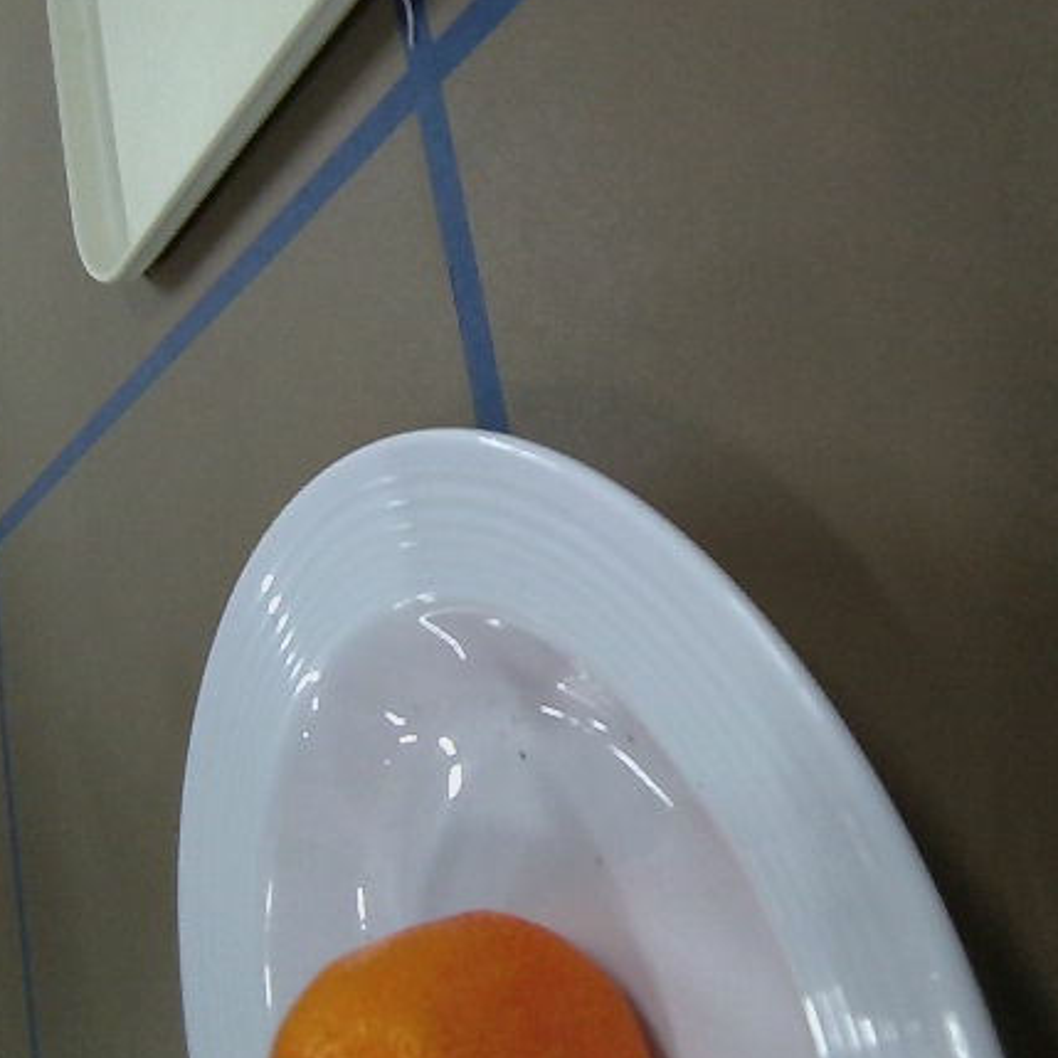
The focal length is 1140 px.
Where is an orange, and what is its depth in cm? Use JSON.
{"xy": [464, 1002], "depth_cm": 18.1}
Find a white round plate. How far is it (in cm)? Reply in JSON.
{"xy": [405, 551], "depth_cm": 20.6}
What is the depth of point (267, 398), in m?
0.322
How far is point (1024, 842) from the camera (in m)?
0.154
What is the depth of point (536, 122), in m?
0.230
